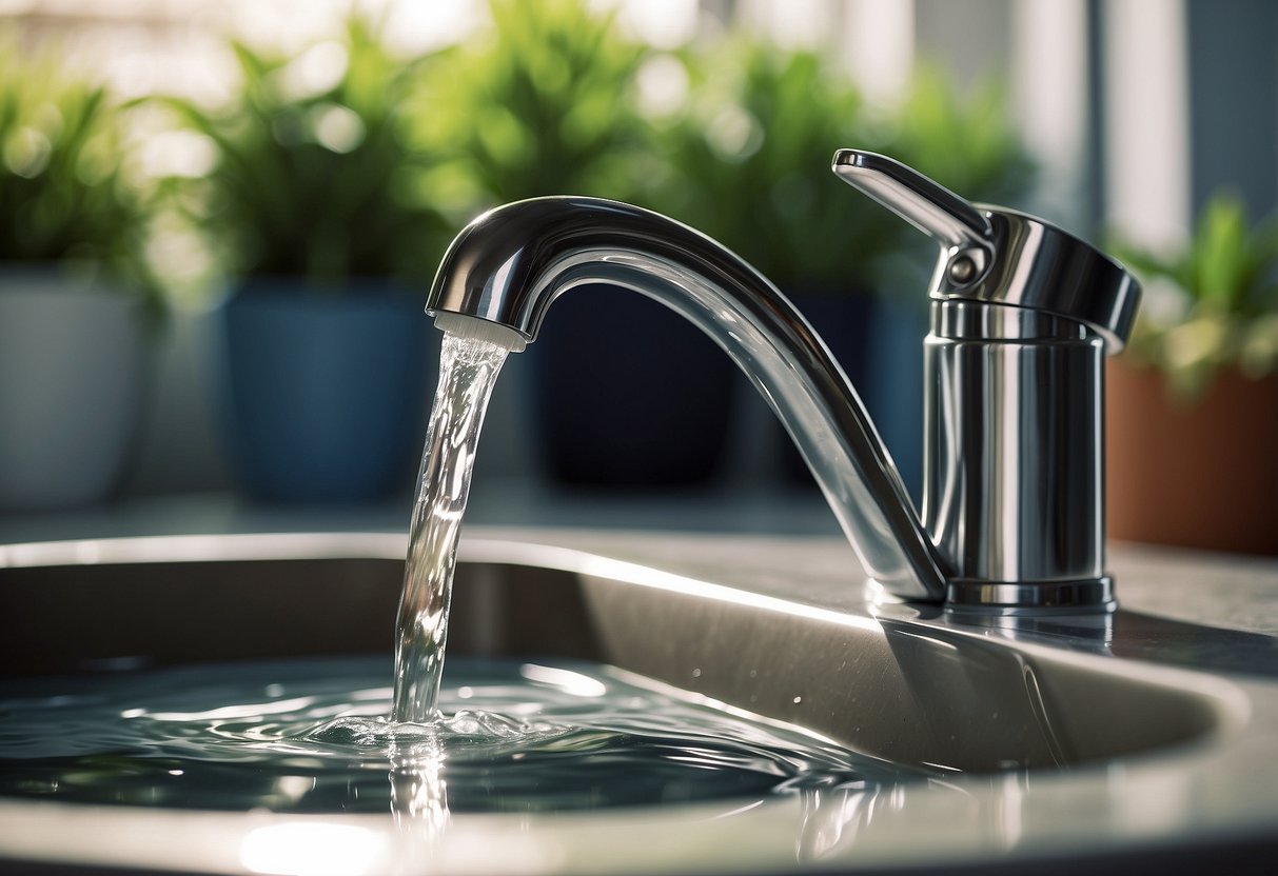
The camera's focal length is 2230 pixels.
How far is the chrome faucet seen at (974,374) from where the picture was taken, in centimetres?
66.5cm.
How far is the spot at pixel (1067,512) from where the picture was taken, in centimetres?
66.6cm.
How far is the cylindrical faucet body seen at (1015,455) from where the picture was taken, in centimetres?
66.3cm.
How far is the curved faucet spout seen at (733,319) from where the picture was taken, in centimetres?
64.1cm.
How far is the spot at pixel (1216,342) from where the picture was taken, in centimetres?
91.7cm.
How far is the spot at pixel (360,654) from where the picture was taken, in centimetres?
82.7cm.
